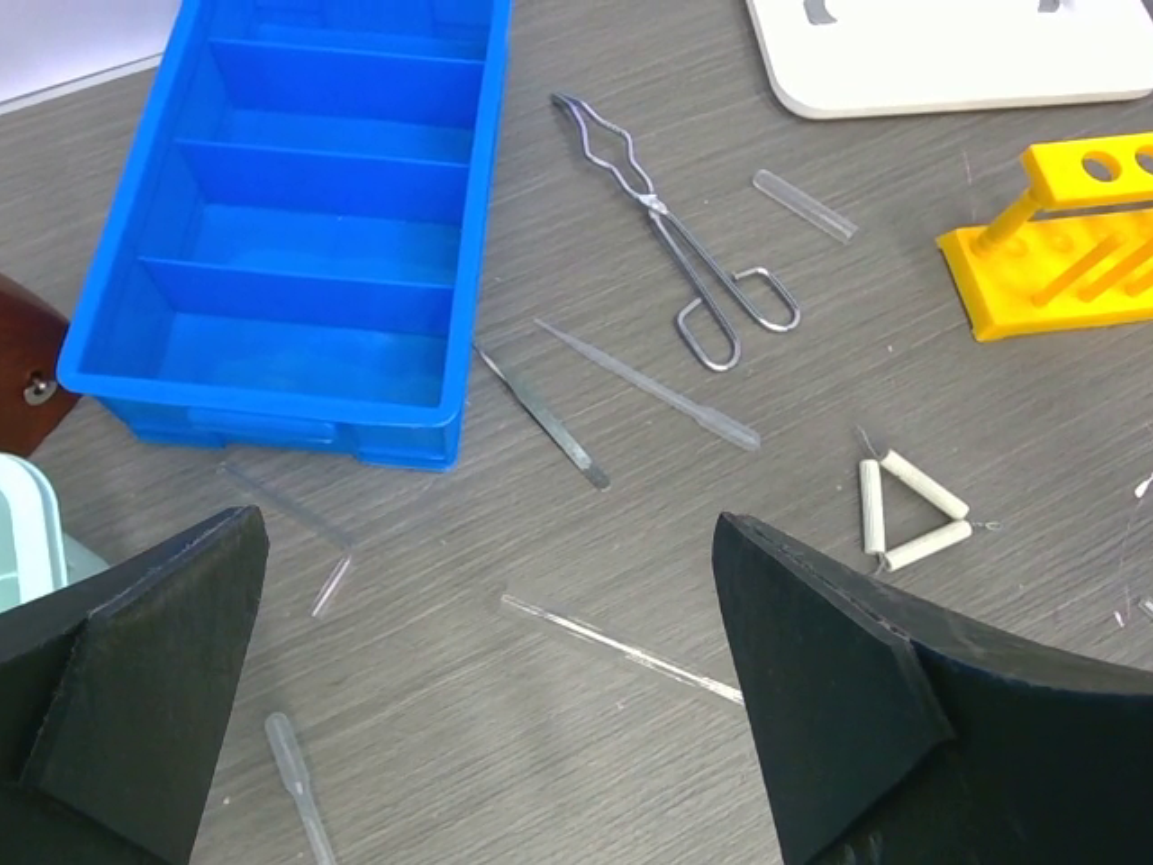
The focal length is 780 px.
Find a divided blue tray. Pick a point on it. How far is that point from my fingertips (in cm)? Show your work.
Where the fingertips would meet: at (484, 530), depth ≈ 14.9 cm
Divided blue tray: at (314, 217), depth ≈ 50.8 cm
Ahead = object depth − fingertip depth = 50.8 − 14.9 = 35.9 cm
Right of the fingertips ≈ -11.9 cm
Down from the fingertips ≈ -16.0 cm
Total distance = √(ahead² + right² + down²) = √(35.9² + (-11.9)² + (-16.0)²) = 41.1 cm
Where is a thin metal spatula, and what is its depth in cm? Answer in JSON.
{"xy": [543, 420], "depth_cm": 46.3}
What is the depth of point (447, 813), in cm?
38.6
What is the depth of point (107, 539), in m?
0.43
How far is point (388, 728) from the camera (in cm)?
40.0
